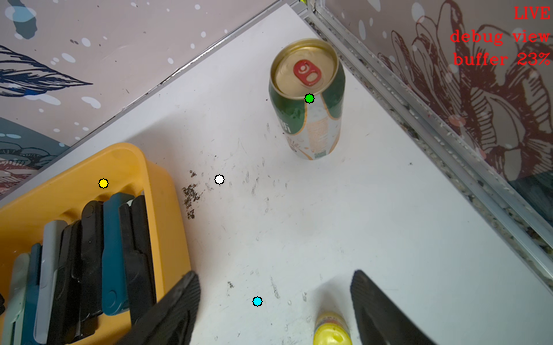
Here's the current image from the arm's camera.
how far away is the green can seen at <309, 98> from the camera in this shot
That's 14.6cm.
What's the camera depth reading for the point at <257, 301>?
I'd estimate 21.9cm.
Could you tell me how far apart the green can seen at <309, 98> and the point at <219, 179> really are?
About 17.9cm.
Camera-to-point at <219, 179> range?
It's about 27.6cm away.
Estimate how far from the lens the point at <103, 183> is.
I'd estimate 27.7cm.
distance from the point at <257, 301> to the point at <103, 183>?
About 26.3cm apart.
